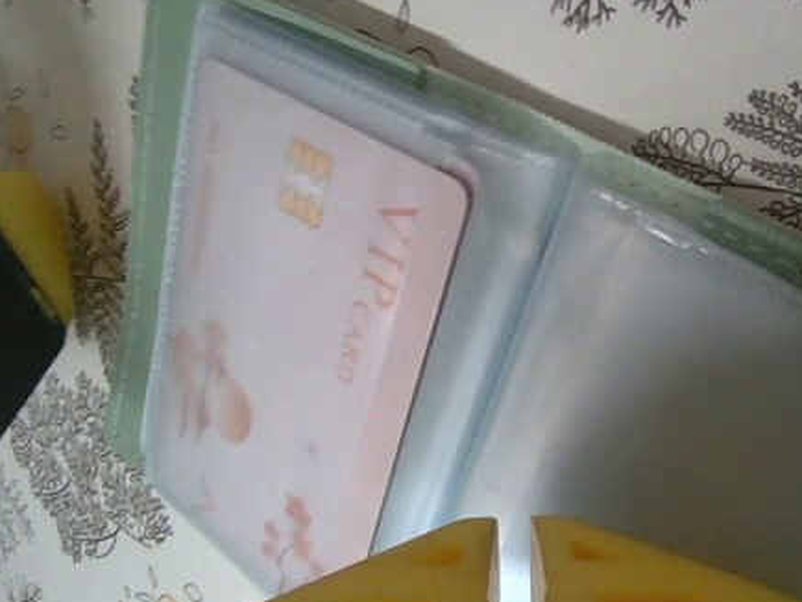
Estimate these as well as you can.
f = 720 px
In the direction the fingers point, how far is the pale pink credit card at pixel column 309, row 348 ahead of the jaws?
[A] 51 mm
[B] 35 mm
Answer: B
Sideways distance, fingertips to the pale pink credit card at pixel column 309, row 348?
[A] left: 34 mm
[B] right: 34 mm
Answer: A
